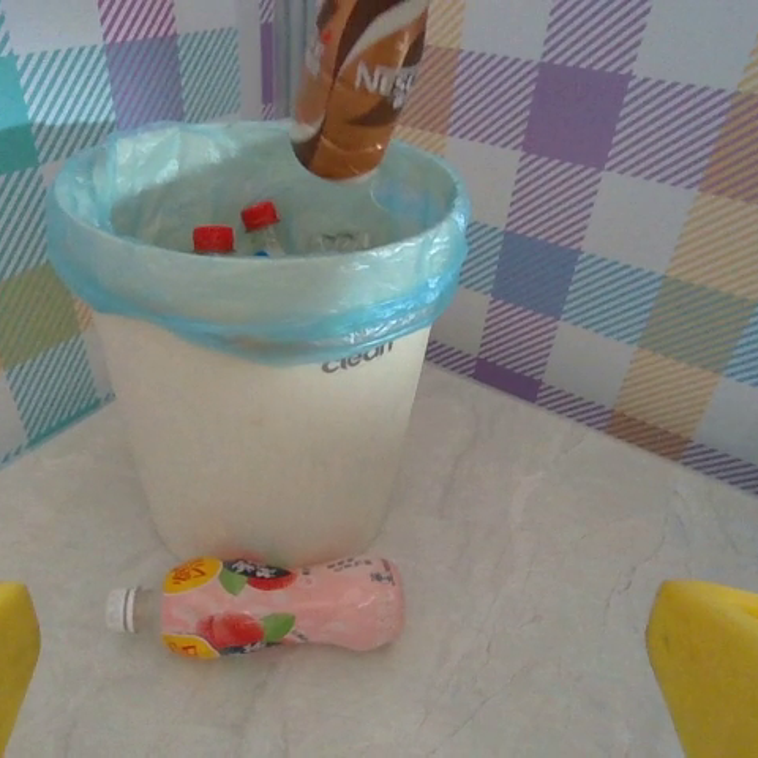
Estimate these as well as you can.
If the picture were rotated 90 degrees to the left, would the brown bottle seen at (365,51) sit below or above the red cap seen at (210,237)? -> above
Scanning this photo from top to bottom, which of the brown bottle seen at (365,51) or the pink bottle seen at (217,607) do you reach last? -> the pink bottle
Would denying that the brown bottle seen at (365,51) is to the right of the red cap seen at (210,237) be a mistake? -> yes
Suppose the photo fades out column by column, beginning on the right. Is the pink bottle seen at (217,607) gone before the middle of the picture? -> no
